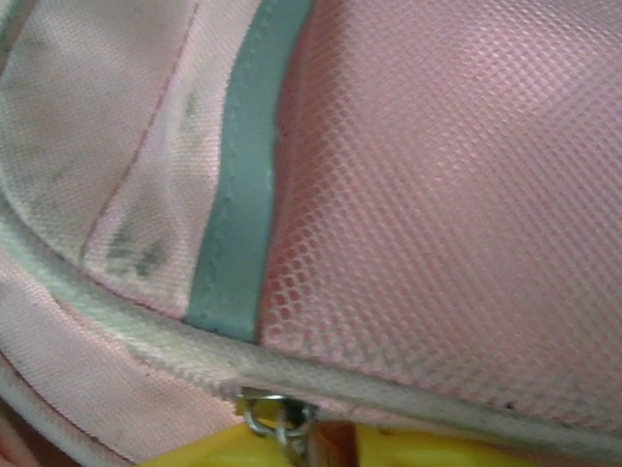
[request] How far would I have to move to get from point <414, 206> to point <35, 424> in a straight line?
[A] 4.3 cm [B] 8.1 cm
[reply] [B] 8.1 cm
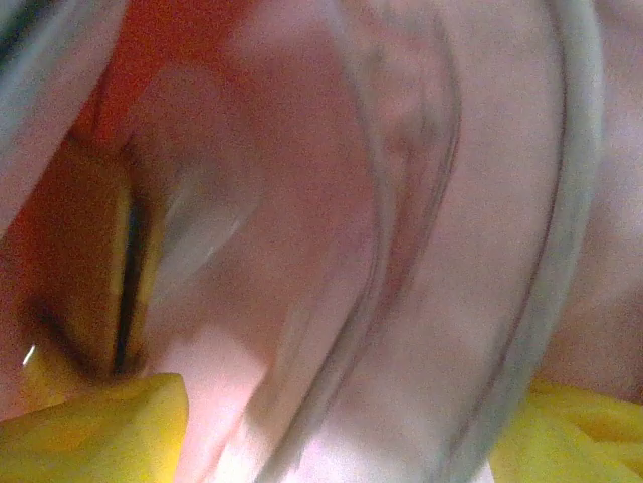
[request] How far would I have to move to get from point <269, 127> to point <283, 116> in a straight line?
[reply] 0.4 cm
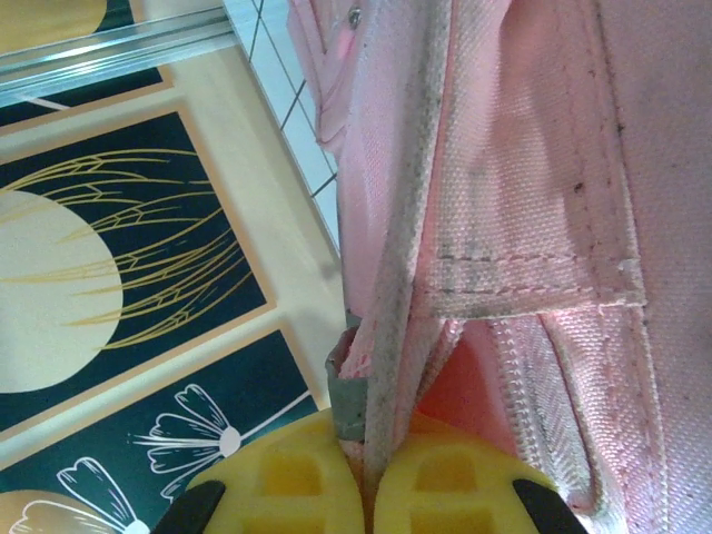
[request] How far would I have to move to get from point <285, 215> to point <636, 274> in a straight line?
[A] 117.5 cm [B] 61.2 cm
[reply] [B] 61.2 cm
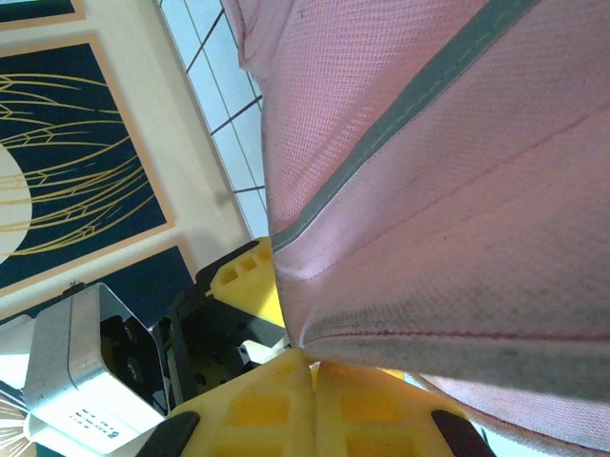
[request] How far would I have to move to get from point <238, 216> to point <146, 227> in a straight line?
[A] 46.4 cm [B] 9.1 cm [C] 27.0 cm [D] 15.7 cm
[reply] [D] 15.7 cm
